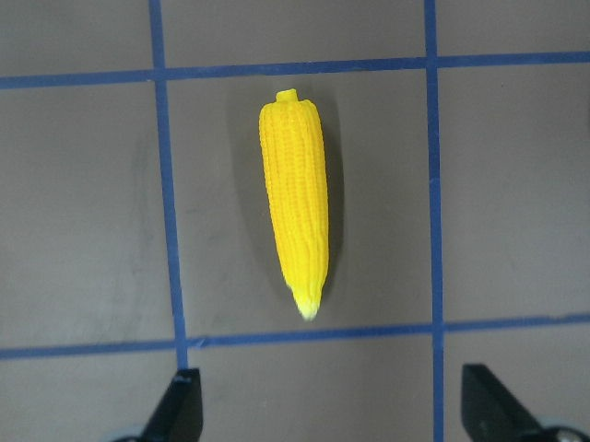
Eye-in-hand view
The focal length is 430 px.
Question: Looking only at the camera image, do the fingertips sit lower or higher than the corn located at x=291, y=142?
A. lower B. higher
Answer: A.

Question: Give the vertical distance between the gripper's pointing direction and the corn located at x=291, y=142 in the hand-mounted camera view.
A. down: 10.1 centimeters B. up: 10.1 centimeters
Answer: B.

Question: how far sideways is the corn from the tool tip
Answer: left: 1.7 centimeters

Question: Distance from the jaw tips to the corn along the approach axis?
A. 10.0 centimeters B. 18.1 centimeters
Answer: B.

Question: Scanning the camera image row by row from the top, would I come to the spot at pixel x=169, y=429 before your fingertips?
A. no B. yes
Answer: A.

